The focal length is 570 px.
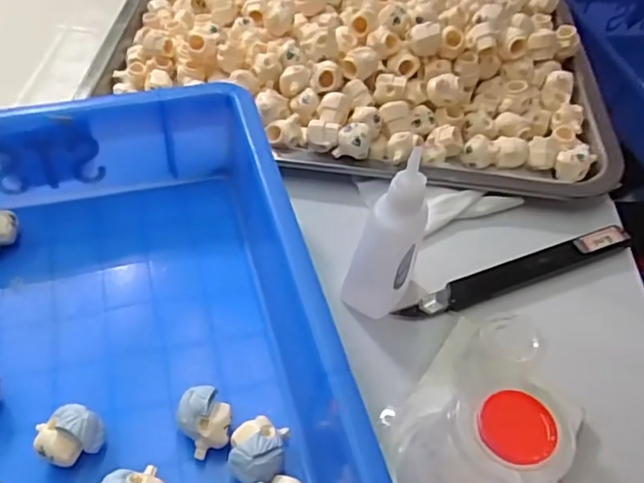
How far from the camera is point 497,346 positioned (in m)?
0.299

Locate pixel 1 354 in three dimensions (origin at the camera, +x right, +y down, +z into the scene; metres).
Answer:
(-0.156, 0.055, 0.257)

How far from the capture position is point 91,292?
11.22 inches

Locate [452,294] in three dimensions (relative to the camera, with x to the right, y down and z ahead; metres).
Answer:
(0.067, 0.029, 0.317)

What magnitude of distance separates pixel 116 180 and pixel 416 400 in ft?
0.691

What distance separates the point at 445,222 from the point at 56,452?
24.6 centimetres

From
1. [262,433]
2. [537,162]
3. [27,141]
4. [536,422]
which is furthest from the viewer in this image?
[537,162]

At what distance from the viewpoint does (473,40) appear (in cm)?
40.0

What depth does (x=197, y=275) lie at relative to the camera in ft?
1.003

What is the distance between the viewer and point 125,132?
0.312 metres

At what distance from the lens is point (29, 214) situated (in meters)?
0.321

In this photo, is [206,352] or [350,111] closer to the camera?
[206,352]

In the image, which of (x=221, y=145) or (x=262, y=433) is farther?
(x=221, y=145)

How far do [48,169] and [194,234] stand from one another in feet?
0.299

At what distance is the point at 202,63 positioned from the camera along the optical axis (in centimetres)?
39.9

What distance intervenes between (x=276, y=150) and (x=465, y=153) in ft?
0.406

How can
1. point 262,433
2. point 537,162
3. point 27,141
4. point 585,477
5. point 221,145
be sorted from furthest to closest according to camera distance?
point 537,162 → point 221,145 → point 27,141 → point 585,477 → point 262,433

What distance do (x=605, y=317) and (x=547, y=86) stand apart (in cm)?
18.0

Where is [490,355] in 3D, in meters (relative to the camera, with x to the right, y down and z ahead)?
(0.081, 0.057, 0.293)

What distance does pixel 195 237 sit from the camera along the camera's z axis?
12.72 inches

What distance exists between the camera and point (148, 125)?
314 mm

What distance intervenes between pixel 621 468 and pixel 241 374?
177mm

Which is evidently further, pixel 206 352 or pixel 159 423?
pixel 206 352
